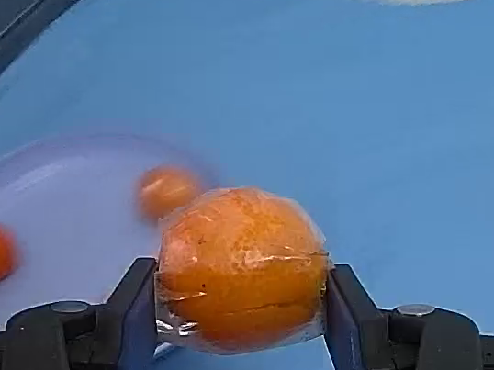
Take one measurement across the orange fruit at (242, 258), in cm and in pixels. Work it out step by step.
Physical size ≈ 3.2 cm
Opposite edges: (232, 350), (251, 189)
Size in the image = √((251 − 232)² + (350 − 189)²) = 162 px
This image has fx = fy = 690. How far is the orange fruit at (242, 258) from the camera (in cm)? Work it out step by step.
Depth = focal length × physical size ÷ size in the image = 690 × 3.2 ÷ 162 = 13.6 cm
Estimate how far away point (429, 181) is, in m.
0.427
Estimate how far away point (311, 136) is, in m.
0.476
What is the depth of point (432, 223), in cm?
40.0
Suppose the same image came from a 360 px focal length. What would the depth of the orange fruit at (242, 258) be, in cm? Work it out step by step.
Depth = focal length × physical size ÷ size in the image = 360 × 3.2 ÷ 162 = 7.1 cm
